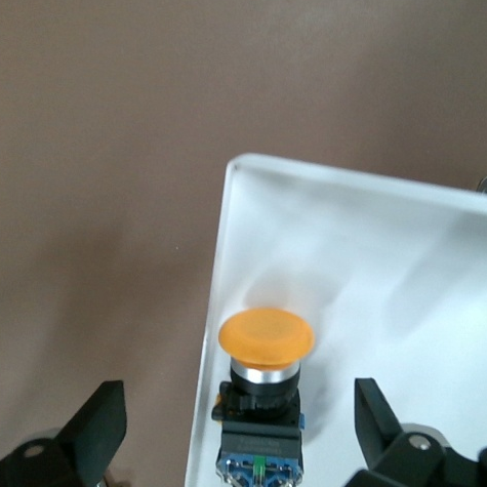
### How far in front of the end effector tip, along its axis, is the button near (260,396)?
0.008 meters

